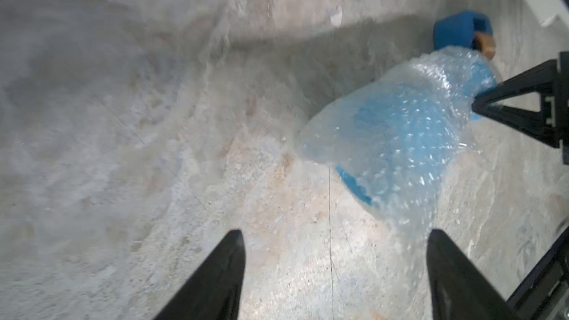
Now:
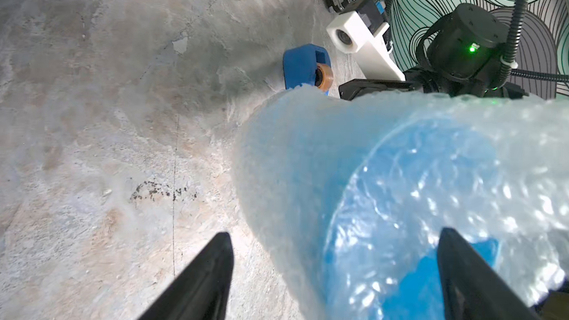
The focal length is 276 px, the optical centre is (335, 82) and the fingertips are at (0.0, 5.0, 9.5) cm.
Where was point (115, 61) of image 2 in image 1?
[288, 34]
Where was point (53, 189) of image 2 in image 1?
[251, 130]
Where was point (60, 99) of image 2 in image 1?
[255, 63]
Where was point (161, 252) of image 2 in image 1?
[320, 198]
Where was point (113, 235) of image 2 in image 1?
[287, 174]
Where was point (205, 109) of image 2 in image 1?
[356, 78]
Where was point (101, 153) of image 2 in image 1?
[279, 108]
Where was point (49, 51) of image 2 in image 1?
[248, 27]
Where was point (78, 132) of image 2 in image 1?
[265, 89]
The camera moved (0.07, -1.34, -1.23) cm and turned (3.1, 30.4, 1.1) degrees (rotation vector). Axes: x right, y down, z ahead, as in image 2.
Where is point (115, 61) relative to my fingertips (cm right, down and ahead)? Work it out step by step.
Match in image 1: (288, 34)
Lens distortion: small, but non-square pixels can throw off triangulation
Estimated depth ≈ 24.9 cm
Right of the camera = (x - centre x) * depth / focal length = (115 - 335) * 24.9 / 276 = -19.8 cm
Down from the camera = (y - centre y) * depth / focal length = (61 - 82) * 24.9 / 276 = -1.9 cm
Offset = (right, down, depth) - fingertips = (-19.8, -1.9, 24.9) - (0.0, 5.0, 9.5) = (-19.8, -6.9, 15.4) cm
Is that point where the fingertips would close? no
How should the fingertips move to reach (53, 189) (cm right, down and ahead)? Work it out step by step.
Match in image 1: (251, 130)
Lens distortion: small, but non-square pixels can throw off triangulation
Estimated depth ≈ 20.2 cm
Right of the camera ≈ -20.7 cm
Down from the camera ≈ 7.3 cm
Offset = (right, down, depth) - fingertips = (-20.7, 7.3, 20.2) - (0.0, 5.0, 9.5) = (-20.7, 2.3, 10.7) cm
Is that point where the fingertips would close? no
